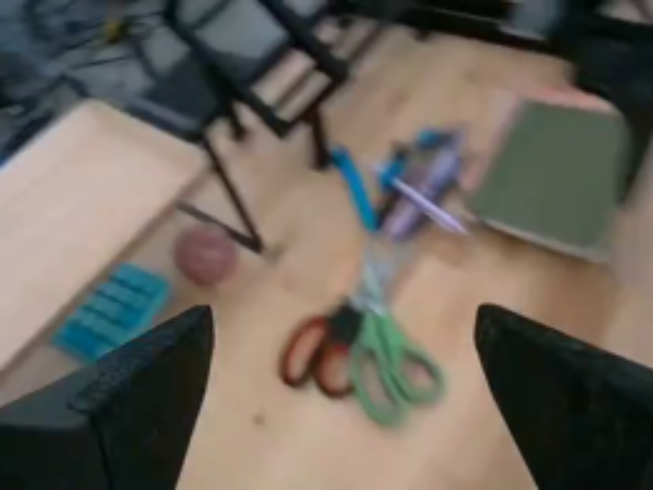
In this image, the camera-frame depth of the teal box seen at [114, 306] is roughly 446 mm.
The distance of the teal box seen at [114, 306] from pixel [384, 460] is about 302 mm.
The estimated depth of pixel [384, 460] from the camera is 357 mm.
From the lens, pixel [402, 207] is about 487 mm away.
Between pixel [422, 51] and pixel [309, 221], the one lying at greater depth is pixel [422, 51].
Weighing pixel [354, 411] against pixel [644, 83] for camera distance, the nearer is pixel [644, 83].
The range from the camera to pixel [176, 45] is 2129 mm.
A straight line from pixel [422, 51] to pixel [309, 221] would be 334 mm long.
